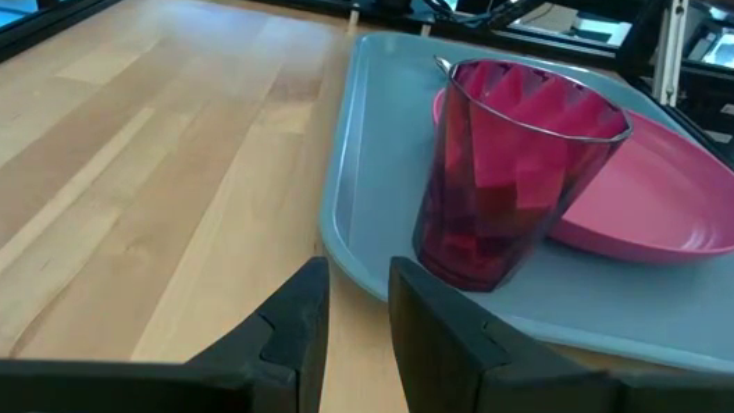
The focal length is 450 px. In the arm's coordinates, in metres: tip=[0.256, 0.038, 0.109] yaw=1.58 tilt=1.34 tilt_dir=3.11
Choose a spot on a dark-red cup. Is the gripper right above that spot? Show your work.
Dark-red cup: pixel (531, 131)
Where the gripper would land: below the image
Offset right in the image ≈ 0.088 m
Offset up in the image ≈ 0.103 m
Image right, in the arm's axes = (cos(yaw), sin(yaw)) = (cos(1.58), sin(1.58)) = (-0.009, 1.000)
Image up, in the arm's axes = (-sin(yaw), cos(yaw)) = (-1.000, -0.009)
Move = offset right * image right + offset up * image up = 0.088 * (-0.009, 1.000) + 0.103 * (-1.000, -0.009) = (-0.104, 0.087) m
Goal = tip + move = (0.256, 0.038) + (-0.104, 0.087) = (0.152, 0.125) m
Distance to move = sqrt((-0.104)^2 + 0.087^2) = 0.136 m
Lined up (within 0.02 m)? 0.136 >= 0.02, so no
